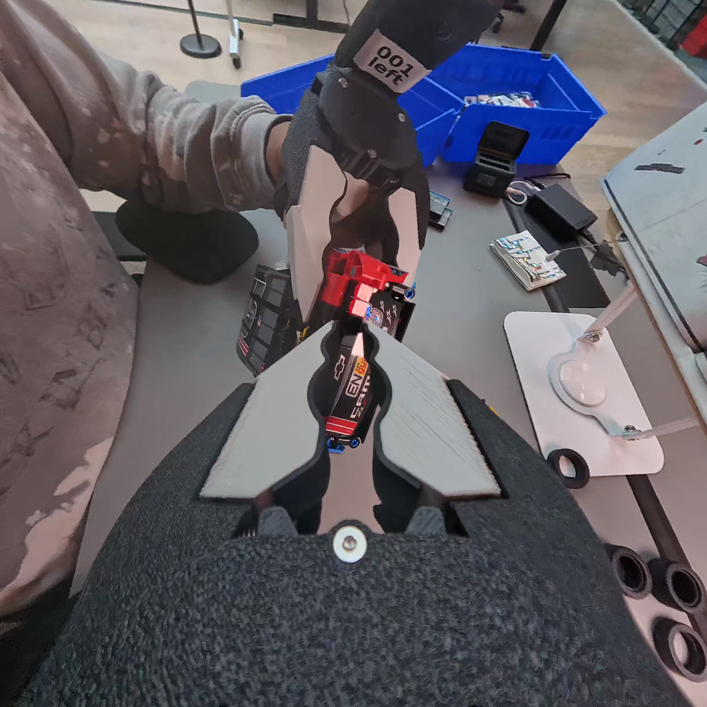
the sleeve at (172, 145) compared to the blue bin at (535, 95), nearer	the sleeve
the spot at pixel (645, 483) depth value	36.0 cm
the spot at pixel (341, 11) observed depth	237.9 cm
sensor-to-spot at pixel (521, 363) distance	40.3 cm
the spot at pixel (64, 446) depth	25.5 cm
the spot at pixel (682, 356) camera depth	23.6 cm
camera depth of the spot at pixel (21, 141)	22.5 cm
